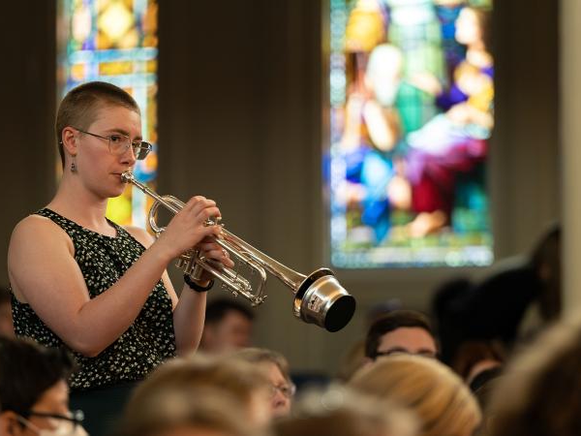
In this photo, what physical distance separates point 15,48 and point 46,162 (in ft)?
3.29

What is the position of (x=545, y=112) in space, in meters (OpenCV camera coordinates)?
(1.87, -0.77, 15.41)

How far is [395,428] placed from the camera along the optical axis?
2298 mm

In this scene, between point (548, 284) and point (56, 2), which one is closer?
point (548, 284)

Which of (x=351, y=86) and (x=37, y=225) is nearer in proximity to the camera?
(x=37, y=225)

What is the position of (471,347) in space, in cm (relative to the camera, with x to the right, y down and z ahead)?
(77, 55, 892)

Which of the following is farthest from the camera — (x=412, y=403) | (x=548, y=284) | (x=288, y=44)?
(x=288, y=44)

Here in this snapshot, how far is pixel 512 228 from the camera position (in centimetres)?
1545

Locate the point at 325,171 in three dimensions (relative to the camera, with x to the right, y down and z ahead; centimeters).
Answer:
(27, -36, 1621)

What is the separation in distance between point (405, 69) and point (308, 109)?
2.75 ft

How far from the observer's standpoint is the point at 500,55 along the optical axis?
15.6 metres

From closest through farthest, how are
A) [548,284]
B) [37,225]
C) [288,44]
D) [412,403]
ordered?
[412,403], [37,225], [548,284], [288,44]

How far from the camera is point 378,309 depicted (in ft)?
48.1

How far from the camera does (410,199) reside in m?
16.2

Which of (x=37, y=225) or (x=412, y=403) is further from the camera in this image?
(x=37, y=225)

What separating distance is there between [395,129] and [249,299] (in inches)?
431

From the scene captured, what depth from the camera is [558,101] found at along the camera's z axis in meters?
15.4

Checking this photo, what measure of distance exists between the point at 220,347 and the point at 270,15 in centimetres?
433

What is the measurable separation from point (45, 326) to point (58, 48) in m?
12.3

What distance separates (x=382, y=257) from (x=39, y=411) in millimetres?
12265

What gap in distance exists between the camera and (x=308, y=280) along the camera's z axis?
5155mm

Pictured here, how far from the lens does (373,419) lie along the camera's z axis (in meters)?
2.28

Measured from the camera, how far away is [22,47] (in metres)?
16.9
